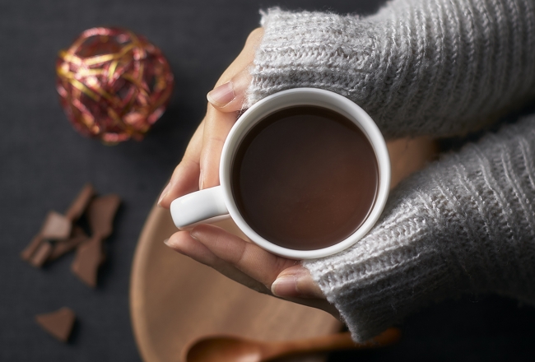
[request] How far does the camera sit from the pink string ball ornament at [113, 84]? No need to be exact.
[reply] roughly 0.40 metres
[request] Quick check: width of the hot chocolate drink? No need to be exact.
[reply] roughly 0.07 metres
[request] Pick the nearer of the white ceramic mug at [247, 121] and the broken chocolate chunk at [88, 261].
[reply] the white ceramic mug
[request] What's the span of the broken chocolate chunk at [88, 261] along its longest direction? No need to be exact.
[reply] roughly 0.03 metres
